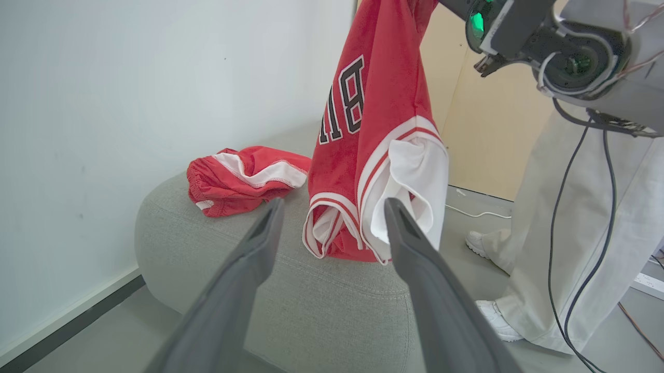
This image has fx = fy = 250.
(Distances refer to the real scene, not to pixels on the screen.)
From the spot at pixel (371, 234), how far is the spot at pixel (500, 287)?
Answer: 89.0 cm
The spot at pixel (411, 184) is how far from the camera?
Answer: 21.0 cm
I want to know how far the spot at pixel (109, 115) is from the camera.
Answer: 47.2 cm
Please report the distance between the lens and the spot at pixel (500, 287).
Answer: 86.6 cm
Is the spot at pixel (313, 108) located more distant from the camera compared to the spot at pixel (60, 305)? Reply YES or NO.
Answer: YES
